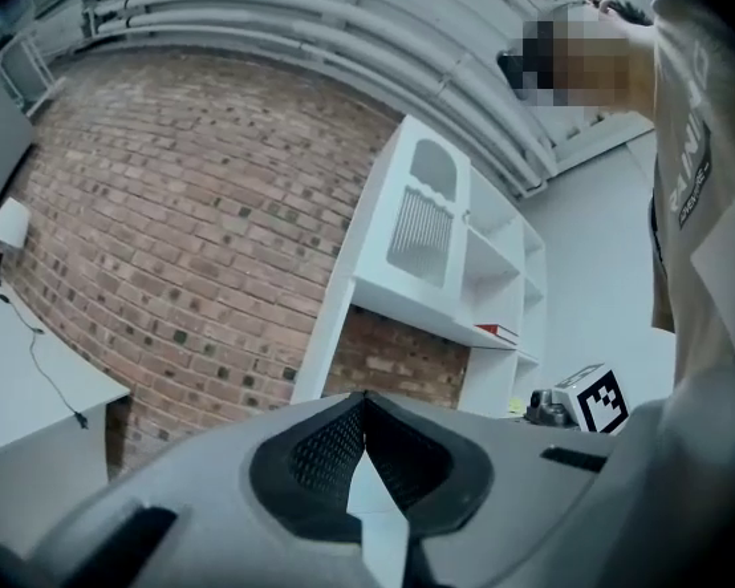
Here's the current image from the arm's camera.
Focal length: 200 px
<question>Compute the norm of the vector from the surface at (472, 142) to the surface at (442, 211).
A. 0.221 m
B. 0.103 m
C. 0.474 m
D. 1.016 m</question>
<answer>D. 1.016 m</answer>
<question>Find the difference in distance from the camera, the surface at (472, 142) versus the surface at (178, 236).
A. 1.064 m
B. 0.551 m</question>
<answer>B. 0.551 m</answer>
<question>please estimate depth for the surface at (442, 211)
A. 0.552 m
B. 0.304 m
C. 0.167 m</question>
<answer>A. 0.552 m</answer>
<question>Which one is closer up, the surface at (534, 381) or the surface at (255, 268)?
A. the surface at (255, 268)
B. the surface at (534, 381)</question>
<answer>A. the surface at (255, 268)</answer>
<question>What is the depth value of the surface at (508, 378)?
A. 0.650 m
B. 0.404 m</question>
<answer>A. 0.650 m</answer>
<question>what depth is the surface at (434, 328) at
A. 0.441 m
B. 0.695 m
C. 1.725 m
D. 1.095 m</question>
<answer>B. 0.695 m</answer>
